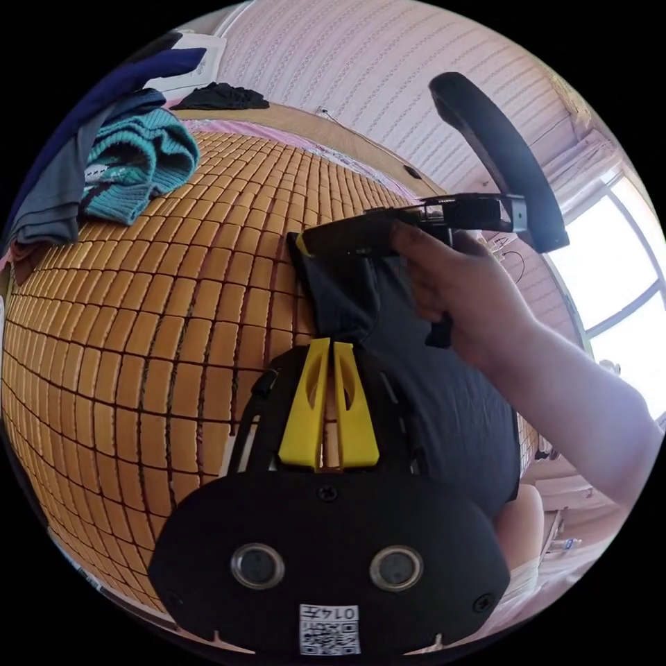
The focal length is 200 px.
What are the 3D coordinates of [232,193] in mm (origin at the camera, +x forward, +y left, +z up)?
(185, 132, 182)

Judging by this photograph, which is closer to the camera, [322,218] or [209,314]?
[209,314]

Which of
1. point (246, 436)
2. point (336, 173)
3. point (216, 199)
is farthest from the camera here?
point (336, 173)

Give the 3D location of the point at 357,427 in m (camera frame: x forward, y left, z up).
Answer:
(0.070, -0.008, -0.034)

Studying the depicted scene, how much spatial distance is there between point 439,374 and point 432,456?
101 millimetres

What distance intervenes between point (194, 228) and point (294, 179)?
0.203 metres

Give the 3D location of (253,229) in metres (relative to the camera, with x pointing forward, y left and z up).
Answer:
(0.180, 0.089, 0.117)

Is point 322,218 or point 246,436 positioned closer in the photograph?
point 246,436

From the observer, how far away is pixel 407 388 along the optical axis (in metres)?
0.198

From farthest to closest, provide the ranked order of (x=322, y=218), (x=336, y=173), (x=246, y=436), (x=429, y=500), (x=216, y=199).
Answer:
(x=336, y=173) > (x=322, y=218) > (x=216, y=199) > (x=246, y=436) > (x=429, y=500)

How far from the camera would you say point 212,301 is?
137 millimetres

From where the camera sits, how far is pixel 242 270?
0.519 feet

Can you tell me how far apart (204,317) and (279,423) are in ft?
0.365

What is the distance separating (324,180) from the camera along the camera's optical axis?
0.984 ft

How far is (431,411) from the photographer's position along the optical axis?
0.198 meters

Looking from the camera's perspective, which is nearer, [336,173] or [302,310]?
[302,310]

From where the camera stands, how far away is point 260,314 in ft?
0.501

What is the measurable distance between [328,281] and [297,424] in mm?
148

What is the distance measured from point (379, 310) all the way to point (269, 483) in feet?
0.624

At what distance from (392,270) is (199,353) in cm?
24.6

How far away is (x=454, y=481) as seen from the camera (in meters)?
0.178

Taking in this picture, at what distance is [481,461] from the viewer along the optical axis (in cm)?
21.5

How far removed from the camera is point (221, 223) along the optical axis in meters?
0.165
